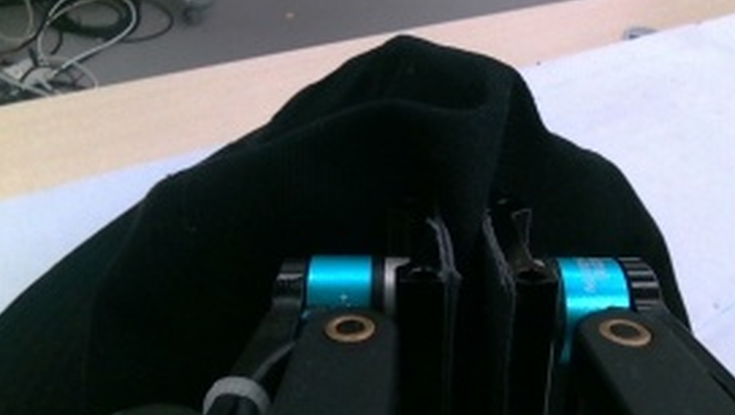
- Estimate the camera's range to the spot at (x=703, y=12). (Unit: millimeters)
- Roughly 569 millimeters.
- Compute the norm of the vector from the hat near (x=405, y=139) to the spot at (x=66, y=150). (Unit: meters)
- Roughly 0.280 meters.
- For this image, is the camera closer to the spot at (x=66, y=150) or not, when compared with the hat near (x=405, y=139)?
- No.
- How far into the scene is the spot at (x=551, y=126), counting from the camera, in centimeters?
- Roughly 37.8 centimeters.
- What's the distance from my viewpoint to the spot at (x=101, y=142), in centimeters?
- Roughly 33.2 centimeters.
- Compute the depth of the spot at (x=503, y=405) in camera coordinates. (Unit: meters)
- Roughly 0.083 meters.
